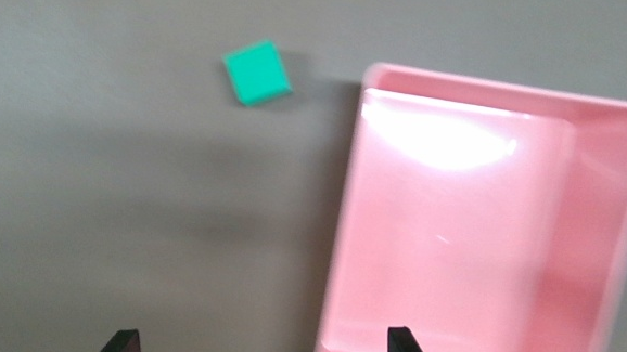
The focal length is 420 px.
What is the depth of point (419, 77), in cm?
36.1
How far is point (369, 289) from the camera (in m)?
0.47
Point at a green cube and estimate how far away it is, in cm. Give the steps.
Location: (254, 66)
Opposite edges: (247, 47), (266, 100)
Apparent size = sqrt((266 - 247)**2 + (100 - 47)**2) = 56 px
True size ~ 5.3 cm
Distance = focal length * true size / apparent size = 420 * 5.3 / 56 = 39.8 cm
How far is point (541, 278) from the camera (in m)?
0.44
